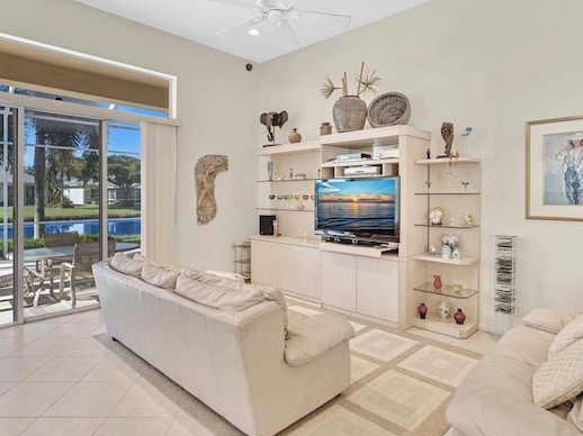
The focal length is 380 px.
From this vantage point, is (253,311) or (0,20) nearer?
(253,311)

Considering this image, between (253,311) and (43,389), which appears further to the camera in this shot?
(43,389)

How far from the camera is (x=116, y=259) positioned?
327 centimetres

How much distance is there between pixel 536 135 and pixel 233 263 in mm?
4162

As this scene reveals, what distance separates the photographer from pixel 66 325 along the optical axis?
13.2 ft

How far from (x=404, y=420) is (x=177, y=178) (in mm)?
3930

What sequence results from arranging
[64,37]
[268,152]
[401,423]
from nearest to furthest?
[401,423], [64,37], [268,152]

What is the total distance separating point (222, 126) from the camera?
5558mm

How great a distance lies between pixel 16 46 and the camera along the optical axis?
3.81 m

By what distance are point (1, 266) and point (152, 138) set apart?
2124mm

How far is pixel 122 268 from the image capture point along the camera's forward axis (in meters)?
3.10

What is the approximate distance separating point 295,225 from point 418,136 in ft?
7.41

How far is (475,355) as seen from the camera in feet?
10.8

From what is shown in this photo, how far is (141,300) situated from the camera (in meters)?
2.76

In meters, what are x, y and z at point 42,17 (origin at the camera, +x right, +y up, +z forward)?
(-2.59, 2.09, 3.85)

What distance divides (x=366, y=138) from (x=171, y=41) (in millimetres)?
2928

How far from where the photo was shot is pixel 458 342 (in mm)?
3608

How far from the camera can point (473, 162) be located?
3.79 metres

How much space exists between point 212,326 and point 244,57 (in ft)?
15.7

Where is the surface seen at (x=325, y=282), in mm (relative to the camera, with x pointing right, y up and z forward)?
(406, -764, 4525)

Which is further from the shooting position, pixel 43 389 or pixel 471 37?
pixel 471 37

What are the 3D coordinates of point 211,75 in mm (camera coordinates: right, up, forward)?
(-1160, 2054, 5391)

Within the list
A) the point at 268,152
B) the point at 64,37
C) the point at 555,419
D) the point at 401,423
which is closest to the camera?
the point at 555,419
